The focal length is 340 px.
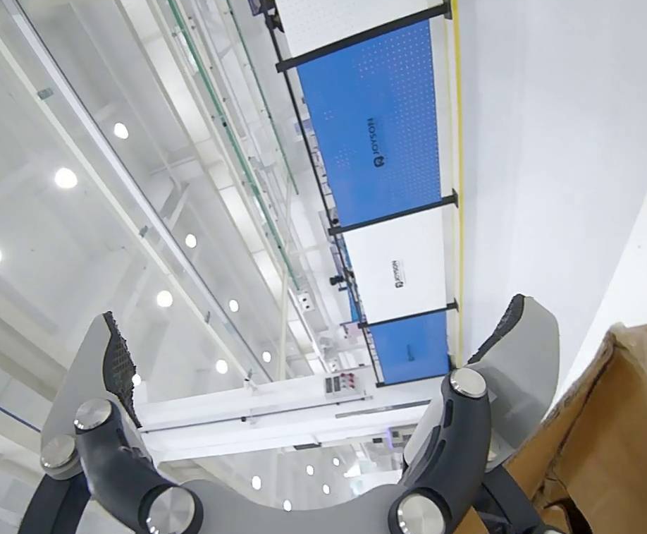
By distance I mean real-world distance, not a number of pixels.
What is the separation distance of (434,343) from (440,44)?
336.0 cm

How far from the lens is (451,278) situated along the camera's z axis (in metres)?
3.626

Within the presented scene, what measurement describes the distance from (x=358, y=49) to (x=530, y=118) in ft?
4.393

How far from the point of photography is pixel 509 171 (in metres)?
1.907

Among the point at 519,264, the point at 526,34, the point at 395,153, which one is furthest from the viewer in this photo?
the point at 395,153

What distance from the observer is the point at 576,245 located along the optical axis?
1.457 meters

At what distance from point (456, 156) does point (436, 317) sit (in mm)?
2091

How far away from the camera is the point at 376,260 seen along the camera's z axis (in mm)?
3517

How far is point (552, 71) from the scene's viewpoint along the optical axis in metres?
1.350

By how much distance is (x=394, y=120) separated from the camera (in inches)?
105.47

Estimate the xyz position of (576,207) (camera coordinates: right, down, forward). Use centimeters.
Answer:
(102.8, -23.9, 139.5)

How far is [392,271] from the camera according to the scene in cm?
361.5

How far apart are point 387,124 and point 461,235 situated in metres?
1.125

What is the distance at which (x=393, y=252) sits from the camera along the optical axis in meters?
3.464

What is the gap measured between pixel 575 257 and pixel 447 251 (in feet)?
6.579

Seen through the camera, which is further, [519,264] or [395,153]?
[395,153]

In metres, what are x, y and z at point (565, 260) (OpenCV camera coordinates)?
(1.103, -0.024, 1.564)

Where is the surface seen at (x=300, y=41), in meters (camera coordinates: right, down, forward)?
(-0.172, -1.506, 2.327)

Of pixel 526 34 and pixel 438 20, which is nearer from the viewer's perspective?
pixel 526 34

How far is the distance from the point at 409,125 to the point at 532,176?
1.274 m

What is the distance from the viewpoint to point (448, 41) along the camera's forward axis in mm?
2306

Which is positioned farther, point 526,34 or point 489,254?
point 489,254

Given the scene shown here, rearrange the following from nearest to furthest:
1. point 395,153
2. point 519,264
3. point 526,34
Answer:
1. point 526,34
2. point 519,264
3. point 395,153
